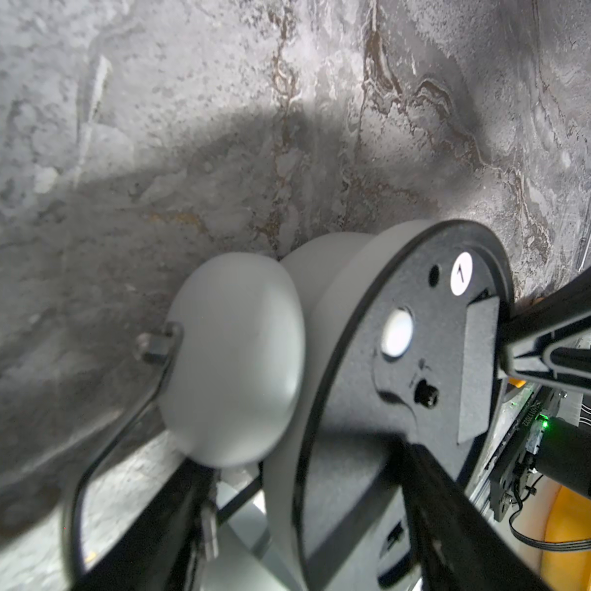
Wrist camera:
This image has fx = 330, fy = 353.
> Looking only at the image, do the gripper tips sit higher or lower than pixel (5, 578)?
higher
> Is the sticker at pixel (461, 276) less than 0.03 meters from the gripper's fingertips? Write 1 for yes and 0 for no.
0
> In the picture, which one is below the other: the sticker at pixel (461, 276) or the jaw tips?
the jaw tips
